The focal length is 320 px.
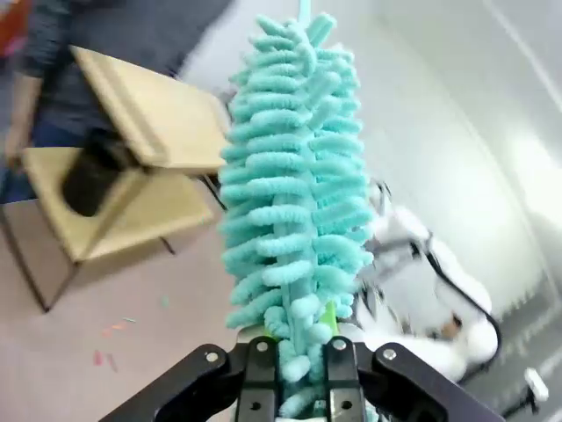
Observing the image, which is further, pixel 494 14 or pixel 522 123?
pixel 522 123

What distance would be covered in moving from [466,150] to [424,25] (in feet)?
4.758

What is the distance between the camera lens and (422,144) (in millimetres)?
3258

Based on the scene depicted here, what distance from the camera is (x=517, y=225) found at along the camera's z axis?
2.972 meters

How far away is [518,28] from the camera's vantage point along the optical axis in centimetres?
133.1

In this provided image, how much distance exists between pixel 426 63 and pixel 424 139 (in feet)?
2.841

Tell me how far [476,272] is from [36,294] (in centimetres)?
389.7

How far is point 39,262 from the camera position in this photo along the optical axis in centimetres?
43.3

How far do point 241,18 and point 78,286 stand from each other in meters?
2.682

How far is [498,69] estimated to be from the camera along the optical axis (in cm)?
186.6

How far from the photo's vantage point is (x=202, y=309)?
73.0 centimetres

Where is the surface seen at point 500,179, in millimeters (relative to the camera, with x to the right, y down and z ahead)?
(2489, -405, 2985)

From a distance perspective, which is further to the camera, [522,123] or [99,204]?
[522,123]

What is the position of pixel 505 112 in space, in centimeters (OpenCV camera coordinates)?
(194.5, -89.7, 216.9)

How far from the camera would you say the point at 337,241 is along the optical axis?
0.124 metres

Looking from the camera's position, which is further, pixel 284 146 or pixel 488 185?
pixel 488 185

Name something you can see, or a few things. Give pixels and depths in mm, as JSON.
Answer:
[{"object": "teal duster", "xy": [290, 185], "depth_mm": 120}]

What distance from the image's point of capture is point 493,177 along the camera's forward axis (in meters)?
3.014
